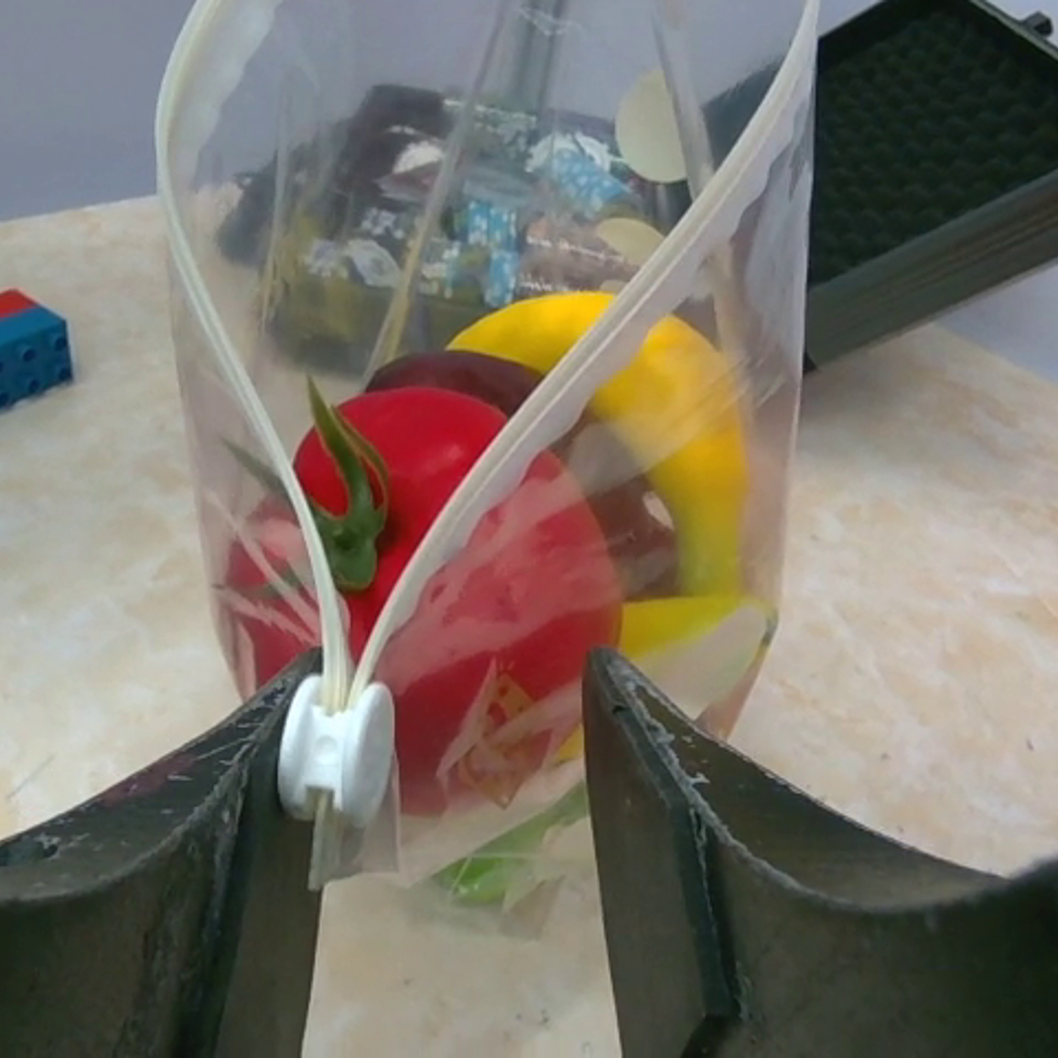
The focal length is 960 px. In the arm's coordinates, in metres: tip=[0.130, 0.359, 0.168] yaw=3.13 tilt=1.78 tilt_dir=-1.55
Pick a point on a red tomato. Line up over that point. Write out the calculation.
Red tomato: at (519, 607)
Spot straight below the gripper: (464, 667)
Offset right in the image ≈ 0.008 m
Offset up in the image ≈ 0.007 m
Image right, in the arm's axes = (cos(yaw), sin(yaw)) = (cos(3.13), sin(3.13)) = (-1.000, 0.012)
Image up, in the arm's axes = (-sin(yaw), cos(yaw)) = (-0.012, -1.000)
Move = offset right * image right + offset up * image up = 0.008 * (-1.000, 0.012) + 0.007 * (-0.012, -1.000) = (-0.008, -0.007) m
New position = tip + move = (0.130, 0.359) + (-0.008, -0.007) = (0.122, 0.352) m
Distance to move = sqrt((-0.008)^2 + (-0.007)^2) = 0.011 m
Already lined up (within 0.02 m)? 0.011 < 0.02, so yes
